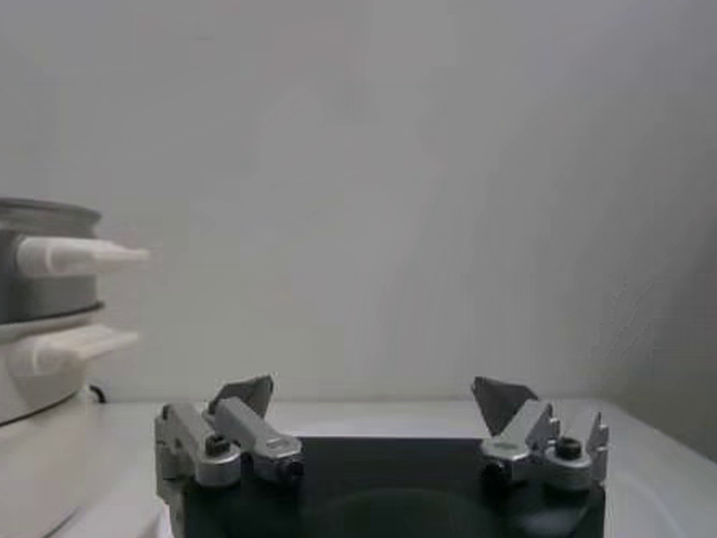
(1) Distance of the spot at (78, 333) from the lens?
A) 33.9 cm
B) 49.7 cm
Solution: A
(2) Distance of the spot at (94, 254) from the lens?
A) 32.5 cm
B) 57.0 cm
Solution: A
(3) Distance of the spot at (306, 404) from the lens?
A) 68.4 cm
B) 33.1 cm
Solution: A
